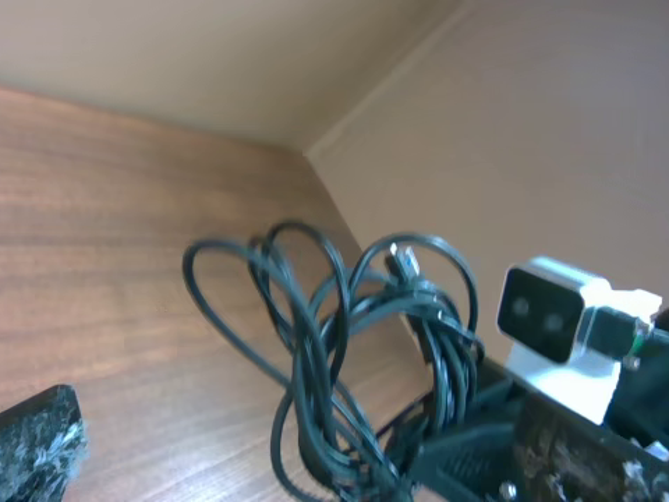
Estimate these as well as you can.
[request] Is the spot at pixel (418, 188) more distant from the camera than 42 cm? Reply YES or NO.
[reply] YES
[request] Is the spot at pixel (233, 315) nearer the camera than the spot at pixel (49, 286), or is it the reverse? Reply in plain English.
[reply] The spot at pixel (49, 286), I think.
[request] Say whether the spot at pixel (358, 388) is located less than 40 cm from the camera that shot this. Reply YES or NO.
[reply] NO
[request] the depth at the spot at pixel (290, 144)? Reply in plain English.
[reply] Its depth is about 100.8 cm.
